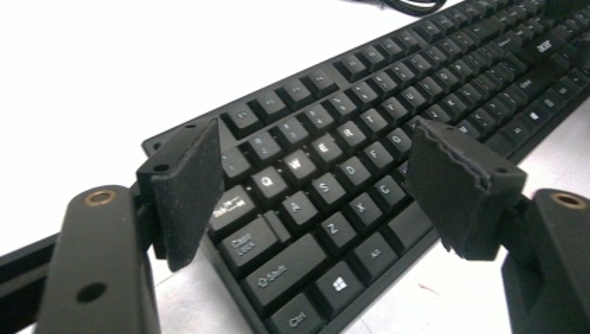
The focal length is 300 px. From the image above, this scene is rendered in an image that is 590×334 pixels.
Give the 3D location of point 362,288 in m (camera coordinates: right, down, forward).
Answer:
(0.030, 0.055, 0.136)

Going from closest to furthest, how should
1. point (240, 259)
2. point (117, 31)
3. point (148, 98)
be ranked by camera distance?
point (240, 259) < point (148, 98) < point (117, 31)

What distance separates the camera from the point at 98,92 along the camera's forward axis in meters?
0.18

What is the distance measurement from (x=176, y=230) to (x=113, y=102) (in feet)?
0.45

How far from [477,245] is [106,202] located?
0.313 feet

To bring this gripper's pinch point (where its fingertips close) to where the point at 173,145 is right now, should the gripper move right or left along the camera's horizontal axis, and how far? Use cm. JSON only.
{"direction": "left", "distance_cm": 4.0}

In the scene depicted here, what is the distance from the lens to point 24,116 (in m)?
0.16

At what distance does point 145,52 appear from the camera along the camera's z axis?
19.9 centimetres

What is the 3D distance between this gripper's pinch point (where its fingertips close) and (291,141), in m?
0.06

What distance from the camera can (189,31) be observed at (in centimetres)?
21.6

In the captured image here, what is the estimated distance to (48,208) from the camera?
144 millimetres

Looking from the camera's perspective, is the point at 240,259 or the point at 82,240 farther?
the point at 240,259

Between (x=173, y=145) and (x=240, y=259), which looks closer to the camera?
(x=173, y=145)

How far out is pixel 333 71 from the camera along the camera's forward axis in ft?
0.65

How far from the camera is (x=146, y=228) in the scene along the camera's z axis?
2.94 inches

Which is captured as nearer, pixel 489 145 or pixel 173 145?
pixel 173 145

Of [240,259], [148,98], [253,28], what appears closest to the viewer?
[240,259]

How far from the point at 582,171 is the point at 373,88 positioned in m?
0.17

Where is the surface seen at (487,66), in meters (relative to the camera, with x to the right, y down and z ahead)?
(0.147, -0.077, 0.228)

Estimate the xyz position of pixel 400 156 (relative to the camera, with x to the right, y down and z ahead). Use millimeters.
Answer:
(60, -6, 173)

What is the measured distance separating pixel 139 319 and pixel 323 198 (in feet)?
0.37

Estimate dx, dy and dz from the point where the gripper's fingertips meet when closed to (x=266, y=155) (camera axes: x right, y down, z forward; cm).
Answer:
(-2.0, -0.2, 4.9)

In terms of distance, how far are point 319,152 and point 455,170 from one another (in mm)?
85

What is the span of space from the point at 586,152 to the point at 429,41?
148 mm

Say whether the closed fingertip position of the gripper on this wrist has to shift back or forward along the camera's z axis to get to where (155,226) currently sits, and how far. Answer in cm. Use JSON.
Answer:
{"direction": "back", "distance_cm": 3.0}

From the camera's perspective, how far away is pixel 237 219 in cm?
13.9

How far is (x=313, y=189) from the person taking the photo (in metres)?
0.15
